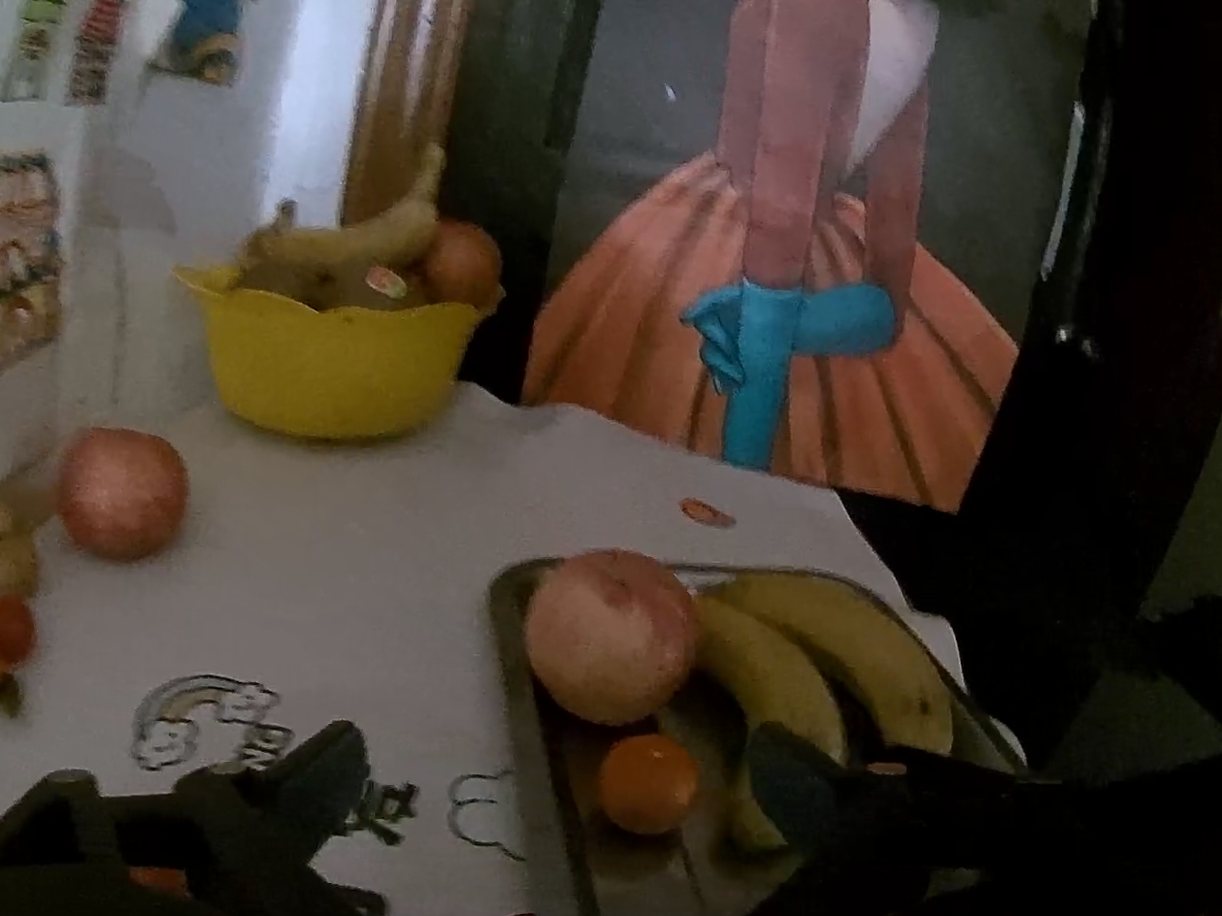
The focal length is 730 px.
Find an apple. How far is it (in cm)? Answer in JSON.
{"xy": [611, 632], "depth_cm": 24.0}
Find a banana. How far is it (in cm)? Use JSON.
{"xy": [859, 644], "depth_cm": 28.9}
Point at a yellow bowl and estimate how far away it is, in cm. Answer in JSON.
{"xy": [352, 373], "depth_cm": 40.0}
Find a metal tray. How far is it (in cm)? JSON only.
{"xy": [595, 876], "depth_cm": 20.2}
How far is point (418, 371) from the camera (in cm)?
42.9
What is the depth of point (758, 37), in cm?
61.3
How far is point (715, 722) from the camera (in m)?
0.277
